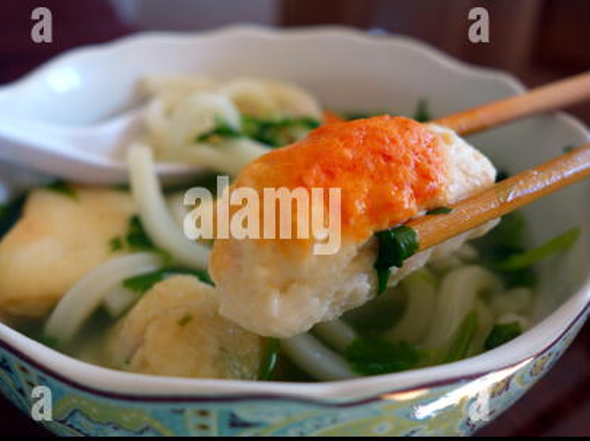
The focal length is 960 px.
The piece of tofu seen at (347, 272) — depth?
0.182 m
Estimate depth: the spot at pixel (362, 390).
0.171 m
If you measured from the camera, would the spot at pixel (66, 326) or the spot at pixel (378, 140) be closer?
the spot at pixel (378, 140)
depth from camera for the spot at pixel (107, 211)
0.264 m
